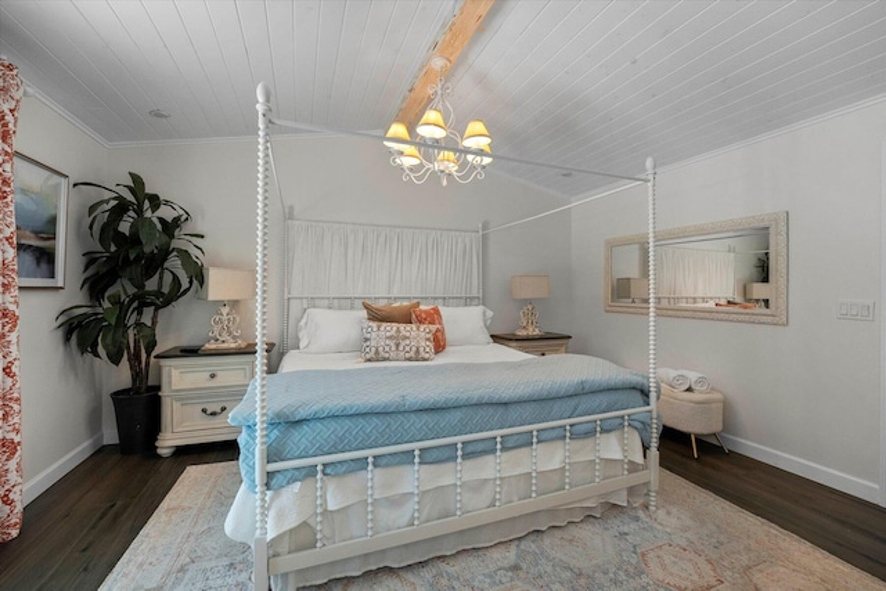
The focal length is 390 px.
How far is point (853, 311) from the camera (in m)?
2.309
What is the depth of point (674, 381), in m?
3.025
